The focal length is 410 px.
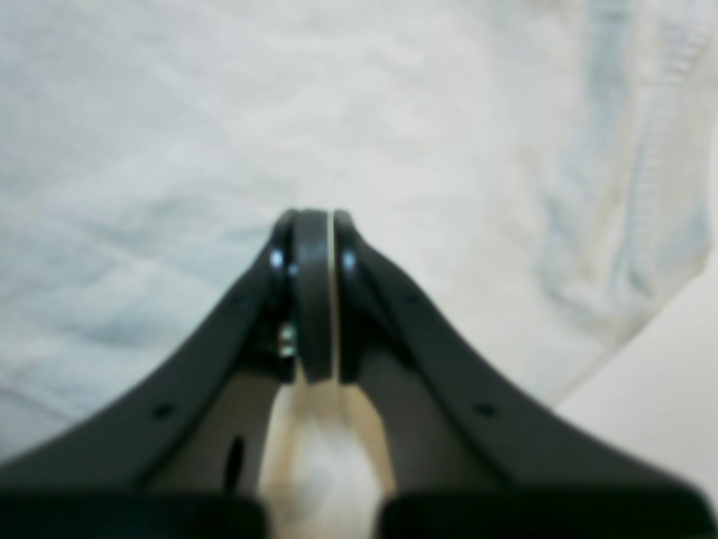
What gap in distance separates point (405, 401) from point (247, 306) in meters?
0.035

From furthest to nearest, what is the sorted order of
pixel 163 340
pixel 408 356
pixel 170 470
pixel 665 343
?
pixel 665 343 → pixel 163 340 → pixel 408 356 → pixel 170 470

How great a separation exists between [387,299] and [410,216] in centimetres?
5.9

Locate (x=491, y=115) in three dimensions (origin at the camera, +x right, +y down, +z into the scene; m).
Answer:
(0.043, -0.051, 0.139)

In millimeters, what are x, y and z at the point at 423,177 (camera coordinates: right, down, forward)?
(21, -30, 135)

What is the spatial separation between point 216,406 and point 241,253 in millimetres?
72

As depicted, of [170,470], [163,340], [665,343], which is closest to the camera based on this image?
[170,470]

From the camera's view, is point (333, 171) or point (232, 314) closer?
point (232, 314)

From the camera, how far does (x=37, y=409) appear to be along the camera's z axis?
111 millimetres

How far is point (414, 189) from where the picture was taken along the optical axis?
135 millimetres

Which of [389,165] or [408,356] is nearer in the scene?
[408,356]

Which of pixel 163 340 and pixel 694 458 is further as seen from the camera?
pixel 694 458

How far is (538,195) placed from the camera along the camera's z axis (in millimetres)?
141

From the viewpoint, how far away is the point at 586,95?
145mm

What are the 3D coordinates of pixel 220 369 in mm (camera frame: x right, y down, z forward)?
(-22, 16, 64)

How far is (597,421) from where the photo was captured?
0.536 ft

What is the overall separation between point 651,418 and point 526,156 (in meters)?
0.118

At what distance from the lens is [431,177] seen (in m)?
0.135

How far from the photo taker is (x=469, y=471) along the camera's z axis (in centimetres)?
5.4

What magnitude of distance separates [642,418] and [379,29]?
175 mm

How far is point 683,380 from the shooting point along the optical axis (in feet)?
0.563

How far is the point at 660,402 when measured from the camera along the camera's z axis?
6.71 inches

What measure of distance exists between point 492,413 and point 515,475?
0.037ft
